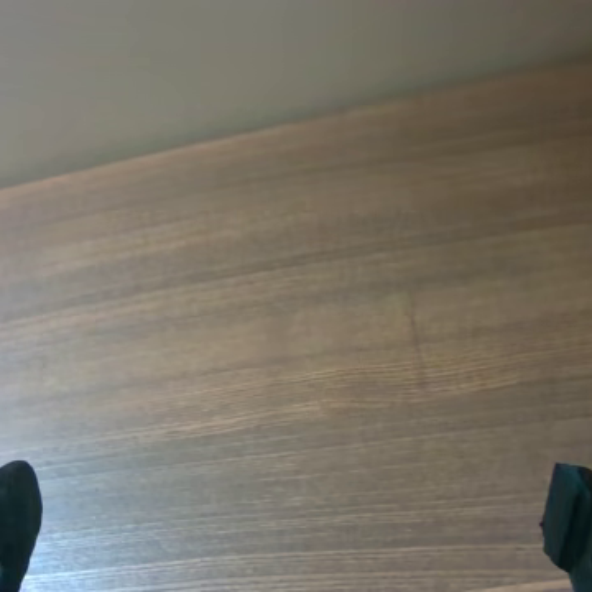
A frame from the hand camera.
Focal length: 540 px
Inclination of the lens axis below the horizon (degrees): 48
